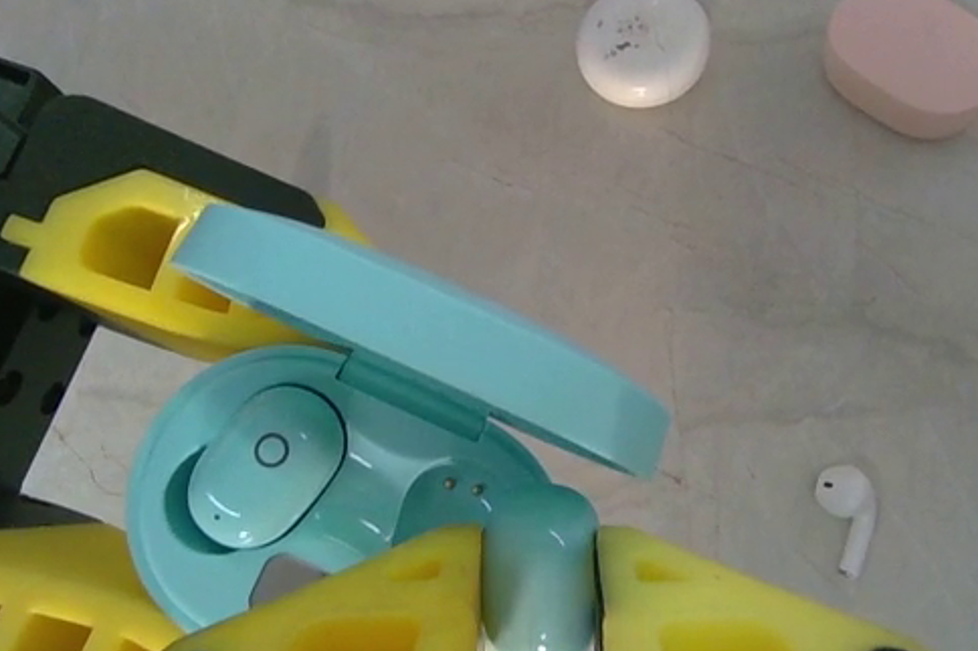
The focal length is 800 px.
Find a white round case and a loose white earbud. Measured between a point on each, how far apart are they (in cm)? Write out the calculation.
White round case: pixel (643, 43), depth ≈ 28.7 cm
Loose white earbud: pixel (843, 508), depth ≈ 24.1 cm
Gap across the image ≈ 16.4 cm
Depth gap = 28.7 - 24.1 = 4.6 cm
Distance = √(gap across the image² + depth gap²) = √(16.4² + 4.6²) = 17.0 cm
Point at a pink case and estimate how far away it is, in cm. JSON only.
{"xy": [916, 57], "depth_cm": 26.1}
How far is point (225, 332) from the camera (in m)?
0.108
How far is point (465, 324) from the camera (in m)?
0.074
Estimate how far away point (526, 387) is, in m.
0.074
